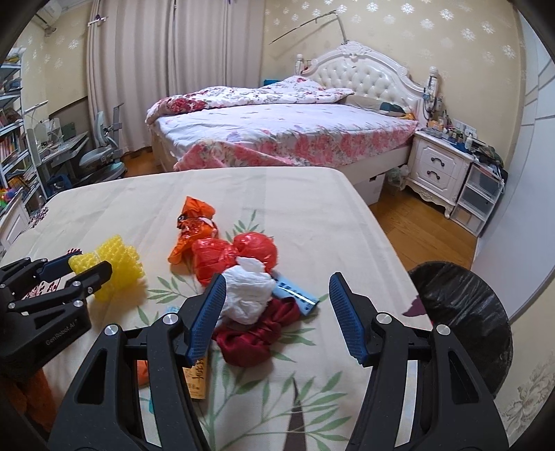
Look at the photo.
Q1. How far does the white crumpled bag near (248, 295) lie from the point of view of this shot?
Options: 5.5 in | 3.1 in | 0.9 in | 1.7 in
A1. 5.5 in

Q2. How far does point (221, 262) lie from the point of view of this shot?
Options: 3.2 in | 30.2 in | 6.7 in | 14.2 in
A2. 6.7 in

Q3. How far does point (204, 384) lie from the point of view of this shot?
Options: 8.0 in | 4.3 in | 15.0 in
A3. 4.3 in

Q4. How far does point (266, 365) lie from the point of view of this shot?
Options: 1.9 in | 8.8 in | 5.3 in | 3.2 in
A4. 5.3 in

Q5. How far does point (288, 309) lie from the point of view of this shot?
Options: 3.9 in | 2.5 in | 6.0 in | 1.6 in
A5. 6.0 in

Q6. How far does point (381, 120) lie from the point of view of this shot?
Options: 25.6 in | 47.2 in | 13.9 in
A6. 47.2 in

